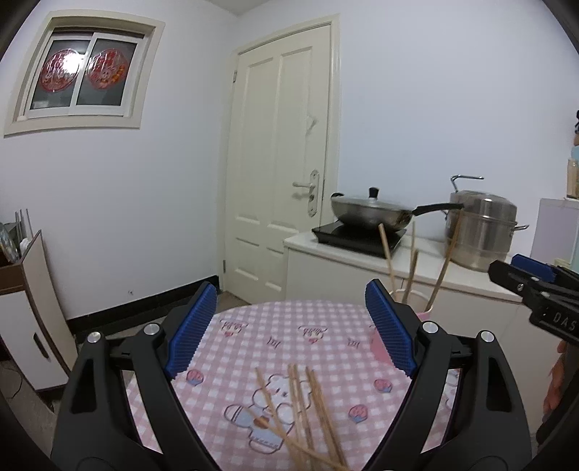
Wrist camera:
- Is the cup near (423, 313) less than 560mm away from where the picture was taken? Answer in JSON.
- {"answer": true}
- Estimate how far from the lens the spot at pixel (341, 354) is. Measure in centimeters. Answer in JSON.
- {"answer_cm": 32.2}
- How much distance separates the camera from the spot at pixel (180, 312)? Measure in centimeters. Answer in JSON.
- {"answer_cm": 8.0}
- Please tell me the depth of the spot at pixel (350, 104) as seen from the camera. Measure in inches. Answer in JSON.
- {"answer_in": 39.9}
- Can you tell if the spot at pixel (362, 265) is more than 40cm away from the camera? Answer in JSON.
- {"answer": true}
